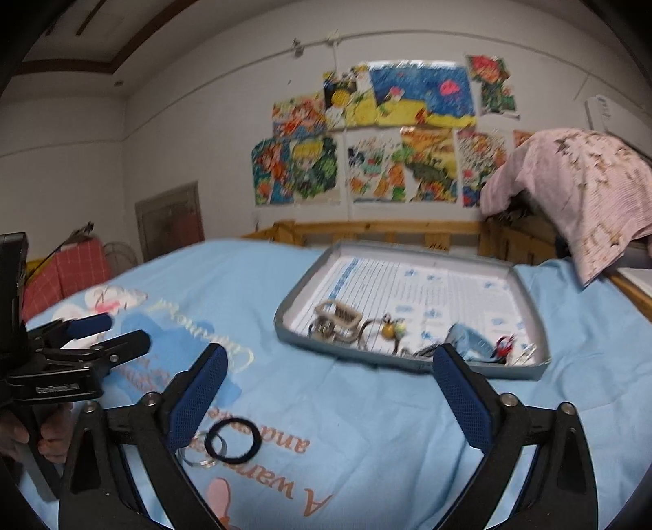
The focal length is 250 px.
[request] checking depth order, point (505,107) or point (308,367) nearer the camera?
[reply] Point (308,367).
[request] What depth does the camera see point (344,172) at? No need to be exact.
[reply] ~1165 millimeters.
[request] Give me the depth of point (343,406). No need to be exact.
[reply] ~219 millimeters.
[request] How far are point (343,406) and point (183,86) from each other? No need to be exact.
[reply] ~2164 millimeters.
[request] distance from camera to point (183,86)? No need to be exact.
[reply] ~1249 millimeters.
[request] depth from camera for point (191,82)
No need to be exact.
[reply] ~1221 millimeters.
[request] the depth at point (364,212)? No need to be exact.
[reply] ~1201 millimeters.
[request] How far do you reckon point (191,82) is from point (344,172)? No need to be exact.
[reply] ~1411 millimeters.
